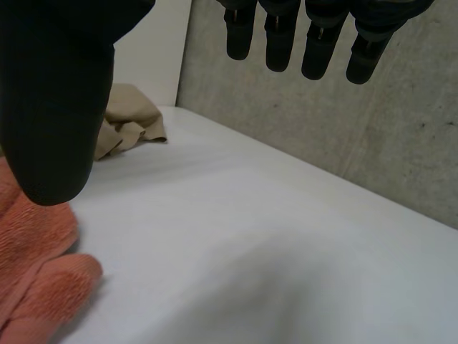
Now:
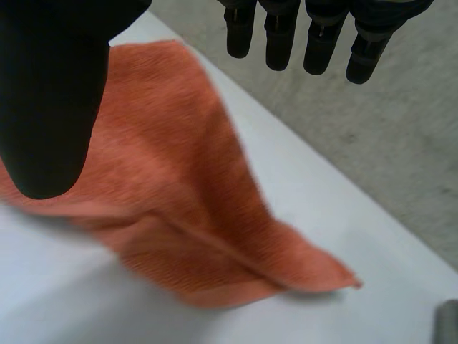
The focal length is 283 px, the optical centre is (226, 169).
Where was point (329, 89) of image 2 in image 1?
[421, 140]
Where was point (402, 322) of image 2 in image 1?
out of view
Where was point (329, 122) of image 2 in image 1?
[435, 178]
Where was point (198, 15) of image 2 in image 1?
[242, 102]
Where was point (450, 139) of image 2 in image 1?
out of view
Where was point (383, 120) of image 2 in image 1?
out of view
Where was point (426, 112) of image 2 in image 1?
out of view
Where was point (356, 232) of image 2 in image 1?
out of view
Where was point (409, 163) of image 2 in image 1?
out of view
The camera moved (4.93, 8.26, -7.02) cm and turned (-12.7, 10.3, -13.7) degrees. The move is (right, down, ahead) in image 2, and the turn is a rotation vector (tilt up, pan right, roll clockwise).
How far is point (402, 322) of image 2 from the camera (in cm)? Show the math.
Same point in image 1: out of view, so can't triangulate
Estimated depth ~ 31.6 cm
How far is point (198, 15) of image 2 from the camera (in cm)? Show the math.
Same point in image 1: (242, 102)
Lens distortion: small
With the camera's turn undone = (242, 102) rotated by (12.7, -10.3, 13.7) degrees = (215, 31)
Shift in x = 215 - 198 = 17 px
Pixels from centre = 215 - 226 = -11 px
Depth = (focal length * move right - pixels from centre * move ahead) / shift = (283 * 4.93 - (-11) * (-7.02)) / 17 = (1395.19 - 77.22) / 17 = 1317.97 / 17 = 77.5 cm
